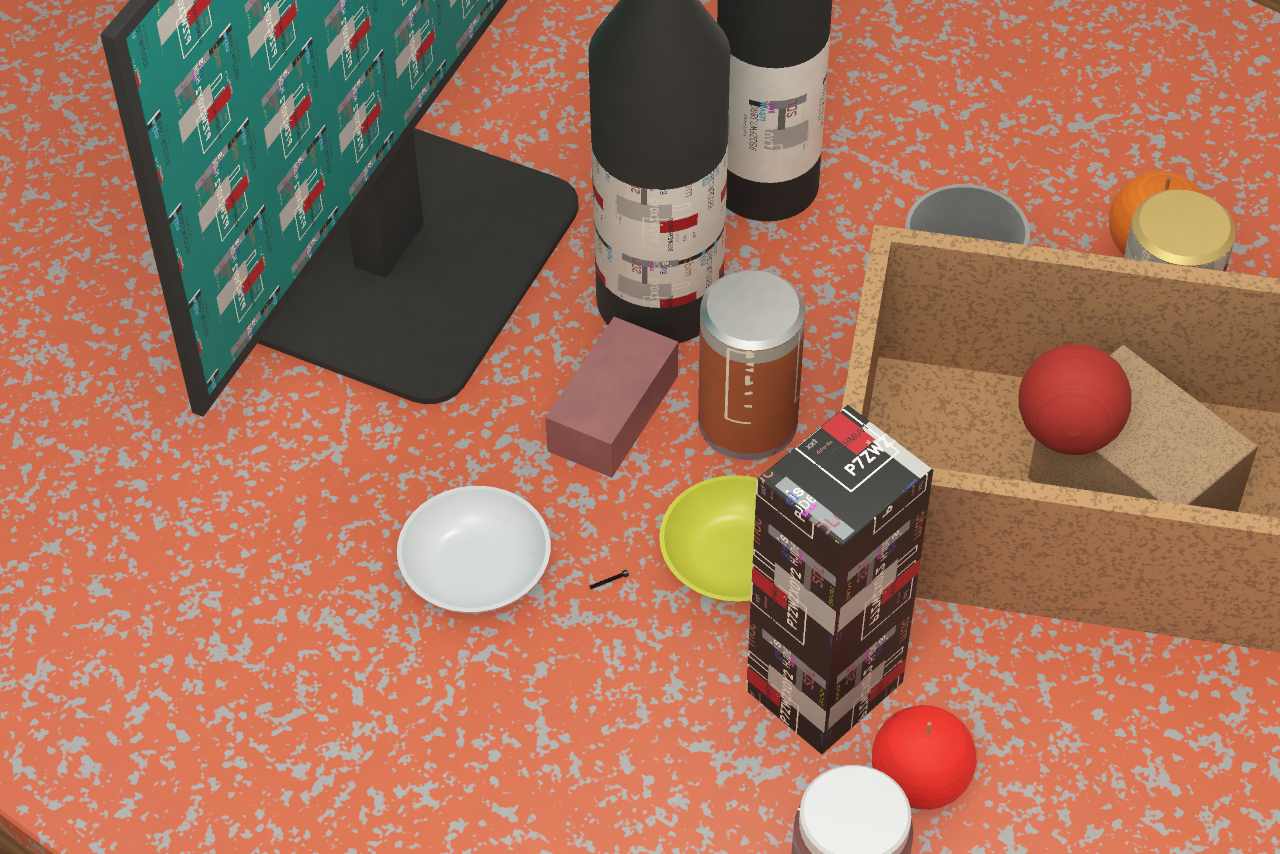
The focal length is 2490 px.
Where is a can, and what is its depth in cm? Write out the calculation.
Pixel: (750, 364)
Endpoints: (699, 364), (801, 366)
Size in pixels = sqrt((801 - 699)^2 + (366 - 364)^2) = 102 px
Actual size: about 6.5 cm
Distance = focal length * actual size / size in pixels = 2490 * 6.5 / 102 = 158.7 cm
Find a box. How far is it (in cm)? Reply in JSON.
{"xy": [835, 576], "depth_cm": 135.6}
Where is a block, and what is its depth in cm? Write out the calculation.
Pixel: (612, 397)
Endpoints: (570, 460), (653, 332)
Size in pixels = sqrt((653 - 570)^2 + (460 - 332)^2) = 153 px
Actual size: about 10.4 cm
Distance = focal length * actual size / size in pixels = 2490 * 10.4 / 153 = 169.3 cm
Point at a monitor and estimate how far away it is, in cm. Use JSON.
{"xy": [306, 155], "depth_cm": 151.7}
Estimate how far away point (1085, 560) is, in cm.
150.9
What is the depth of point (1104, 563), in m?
1.508
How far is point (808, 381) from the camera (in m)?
1.680
